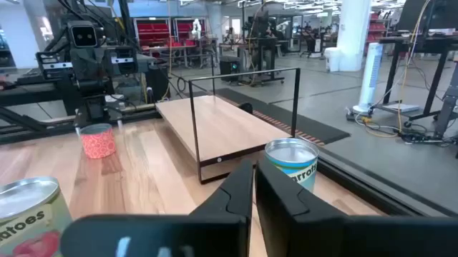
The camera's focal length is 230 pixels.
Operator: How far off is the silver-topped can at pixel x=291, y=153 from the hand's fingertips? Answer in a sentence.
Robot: Measured at the fingertips, my distance to the silver-topped can at pixel x=291, y=153 is 20.2 cm.
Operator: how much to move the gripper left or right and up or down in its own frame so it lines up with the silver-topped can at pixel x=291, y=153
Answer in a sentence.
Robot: The sideways and vertical offset from the gripper's axis to the silver-topped can at pixel x=291, y=153 is 6.7 cm to the right and 7.8 cm down.
